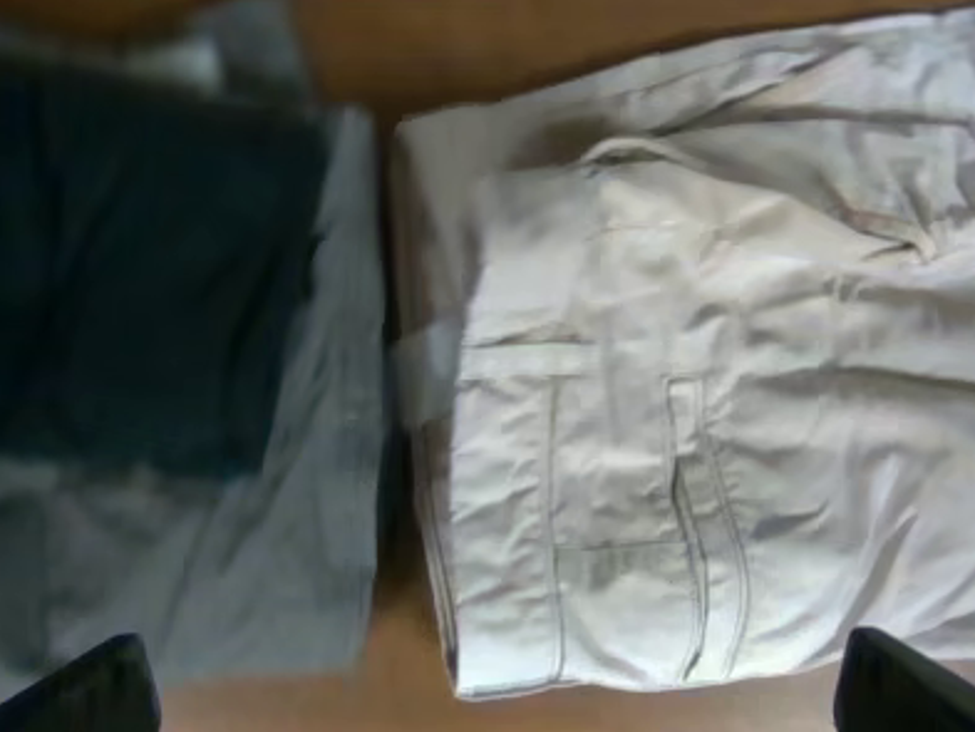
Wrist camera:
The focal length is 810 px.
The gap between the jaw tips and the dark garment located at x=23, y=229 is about 0.245m.
